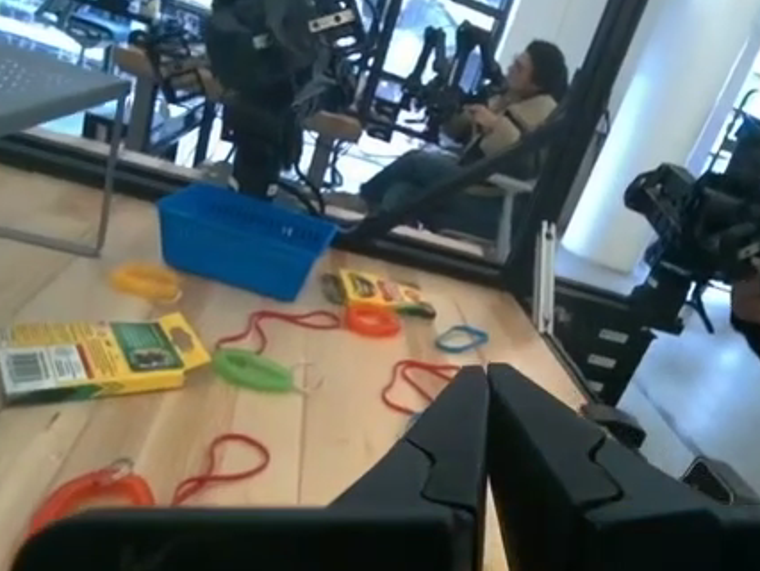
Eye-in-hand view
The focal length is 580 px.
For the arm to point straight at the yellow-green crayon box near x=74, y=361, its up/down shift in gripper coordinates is 11 cm down.
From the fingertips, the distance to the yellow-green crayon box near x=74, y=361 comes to 34 cm.
